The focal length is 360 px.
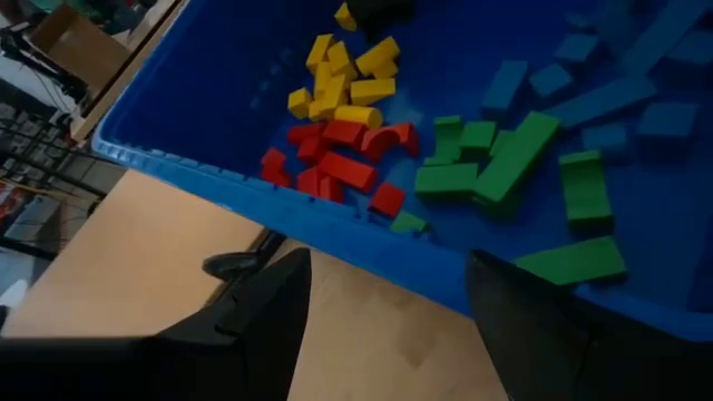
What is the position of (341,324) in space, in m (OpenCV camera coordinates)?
(-0.018, 0.128, 0.382)

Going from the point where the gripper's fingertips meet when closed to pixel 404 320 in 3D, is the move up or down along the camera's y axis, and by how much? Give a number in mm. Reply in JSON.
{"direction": "down", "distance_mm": 92}

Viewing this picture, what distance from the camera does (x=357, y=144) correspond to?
0.44 metres

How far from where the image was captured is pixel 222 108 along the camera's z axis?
0.50 meters

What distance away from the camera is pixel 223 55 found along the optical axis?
1.606 feet

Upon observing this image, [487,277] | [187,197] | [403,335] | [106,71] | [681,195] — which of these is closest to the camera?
[487,277]

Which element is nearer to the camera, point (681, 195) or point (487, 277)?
point (487, 277)

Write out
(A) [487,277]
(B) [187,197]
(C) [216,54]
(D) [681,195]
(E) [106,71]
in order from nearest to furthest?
(A) [487,277], (D) [681,195], (C) [216,54], (B) [187,197], (E) [106,71]

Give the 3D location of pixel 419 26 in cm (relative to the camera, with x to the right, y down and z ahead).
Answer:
(8.6, -25.3, 51.1)

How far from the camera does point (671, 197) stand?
0.27m

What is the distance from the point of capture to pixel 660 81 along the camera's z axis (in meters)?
0.29

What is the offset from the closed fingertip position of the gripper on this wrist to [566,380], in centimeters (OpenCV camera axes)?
(2.7, 1.3, -4.5)

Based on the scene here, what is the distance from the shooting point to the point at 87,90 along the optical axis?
197.4cm

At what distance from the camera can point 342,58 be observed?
530mm

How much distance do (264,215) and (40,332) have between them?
3.318 feet

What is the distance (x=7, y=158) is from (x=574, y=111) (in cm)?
375.2

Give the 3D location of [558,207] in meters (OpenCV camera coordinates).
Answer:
(0.169, 0.003, 0.303)

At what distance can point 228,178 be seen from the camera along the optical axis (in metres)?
0.23

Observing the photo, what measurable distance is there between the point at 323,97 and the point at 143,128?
239 mm

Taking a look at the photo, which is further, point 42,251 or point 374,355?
point 42,251

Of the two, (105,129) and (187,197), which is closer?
(105,129)

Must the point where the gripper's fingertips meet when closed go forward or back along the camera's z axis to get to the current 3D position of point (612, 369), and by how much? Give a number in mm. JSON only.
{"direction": "back", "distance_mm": 55}

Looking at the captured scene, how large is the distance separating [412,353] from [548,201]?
0.592 ft

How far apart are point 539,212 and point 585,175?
0.05 m

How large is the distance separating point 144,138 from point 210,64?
0.435 feet

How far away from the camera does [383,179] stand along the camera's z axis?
1.381 ft

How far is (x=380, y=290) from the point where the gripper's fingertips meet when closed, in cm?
27.5
